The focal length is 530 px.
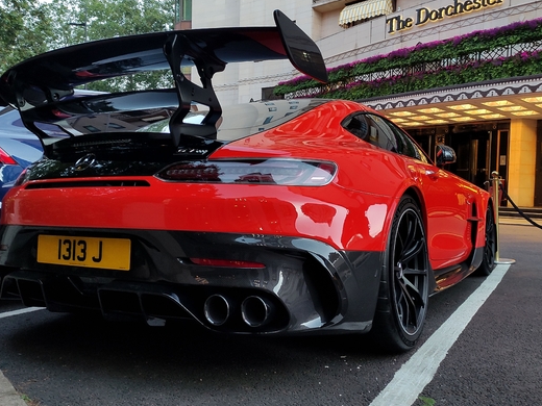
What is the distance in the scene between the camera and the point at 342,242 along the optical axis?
6.96 feet

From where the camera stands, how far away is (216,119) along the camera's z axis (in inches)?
97.8

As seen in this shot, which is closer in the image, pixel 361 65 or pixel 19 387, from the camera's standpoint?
pixel 19 387

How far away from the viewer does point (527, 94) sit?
44.3ft

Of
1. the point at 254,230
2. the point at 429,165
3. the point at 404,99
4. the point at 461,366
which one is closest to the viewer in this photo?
the point at 254,230

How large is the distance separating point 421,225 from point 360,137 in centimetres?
63

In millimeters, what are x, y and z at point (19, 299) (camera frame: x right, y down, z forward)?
(-1212, 464, 2549)

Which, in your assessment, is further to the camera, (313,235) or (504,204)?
(504,204)

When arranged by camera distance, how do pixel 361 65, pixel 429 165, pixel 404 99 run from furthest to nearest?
pixel 361 65 → pixel 404 99 → pixel 429 165

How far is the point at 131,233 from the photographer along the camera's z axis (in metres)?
2.13

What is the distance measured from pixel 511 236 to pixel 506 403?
8033 millimetres

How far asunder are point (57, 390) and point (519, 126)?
59.4 feet

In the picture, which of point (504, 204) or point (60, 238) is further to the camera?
point (504, 204)

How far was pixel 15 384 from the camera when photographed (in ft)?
7.13

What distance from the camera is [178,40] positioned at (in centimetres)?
227

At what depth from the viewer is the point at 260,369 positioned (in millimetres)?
2410

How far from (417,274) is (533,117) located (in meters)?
16.6

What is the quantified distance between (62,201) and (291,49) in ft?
3.87

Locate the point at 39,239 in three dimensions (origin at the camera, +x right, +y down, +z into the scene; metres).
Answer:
(-1.03, 0.16, 2.35)

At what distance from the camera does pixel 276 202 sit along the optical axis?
2018mm

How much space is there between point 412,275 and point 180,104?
1591 mm

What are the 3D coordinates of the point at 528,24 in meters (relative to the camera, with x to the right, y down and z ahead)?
(6.87, -4.77, 14.16)

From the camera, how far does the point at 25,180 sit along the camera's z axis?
2.59 m
